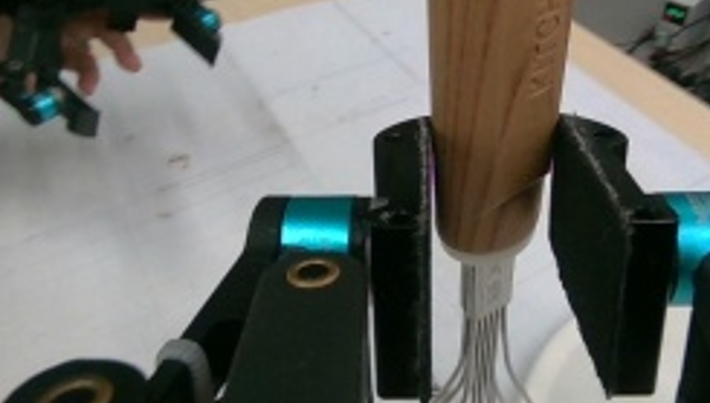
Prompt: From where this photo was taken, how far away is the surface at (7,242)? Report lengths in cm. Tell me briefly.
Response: The camera is separated from the surface at (7,242) by 44.3 cm.

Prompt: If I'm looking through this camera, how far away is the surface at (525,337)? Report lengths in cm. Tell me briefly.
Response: The range from the camera to the surface at (525,337) is 35.1 cm.

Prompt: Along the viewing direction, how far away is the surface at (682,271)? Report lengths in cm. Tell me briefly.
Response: In this image, the depth of the surface at (682,271) is roughly 7.3 cm.

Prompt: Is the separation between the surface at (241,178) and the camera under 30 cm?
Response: No.

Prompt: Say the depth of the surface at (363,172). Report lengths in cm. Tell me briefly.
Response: In camera coordinates, the surface at (363,172) has a depth of 46.0 cm.

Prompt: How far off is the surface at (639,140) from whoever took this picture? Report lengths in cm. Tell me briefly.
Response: In camera coordinates, the surface at (639,140) has a depth of 45.7 cm.

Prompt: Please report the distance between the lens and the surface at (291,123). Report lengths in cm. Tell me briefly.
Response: The surface at (291,123) sits 50.7 cm from the camera.

